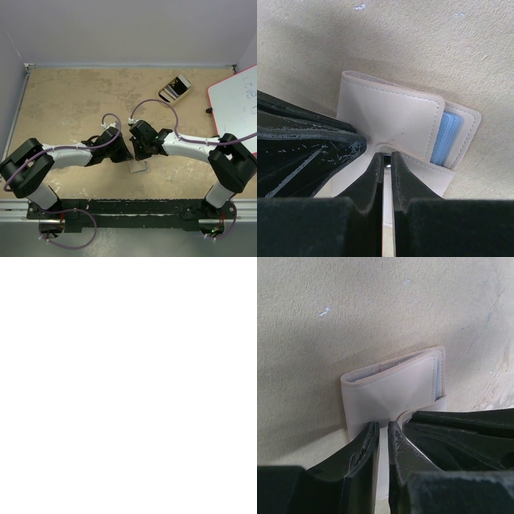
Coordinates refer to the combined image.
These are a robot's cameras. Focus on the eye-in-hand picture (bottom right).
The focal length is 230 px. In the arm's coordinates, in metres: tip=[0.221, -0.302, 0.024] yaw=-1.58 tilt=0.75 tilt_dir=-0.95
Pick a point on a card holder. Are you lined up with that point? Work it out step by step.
Card holder: at (395, 385)
Spot straight below the gripper: (368, 415)
Error right in the image ≈ 0.014 m
Error up in the image ≈ 0.023 m
Image right, in the arm's axes = (cos(yaw), sin(yaw)) = (cos(-1.58), sin(-1.58)) = (-0.009, -1.000)
Image up, in the arm's axes = (-sin(yaw), cos(yaw)) = (1.000, -0.009)
Move = error right * image right + error up * image up = 0.014 * (-0.009, -1.000) + 0.023 * (1.000, -0.009) = (0.023, -0.014) m
New position = tip + move = (0.221, -0.302) + (0.023, -0.014) = (0.244, -0.316) m
Distance to move = sqrt(0.023^2 + (-0.014)^2) = 0.027 m
Lined up (within 0.02 m)? 0.027 >= 0.02, so no
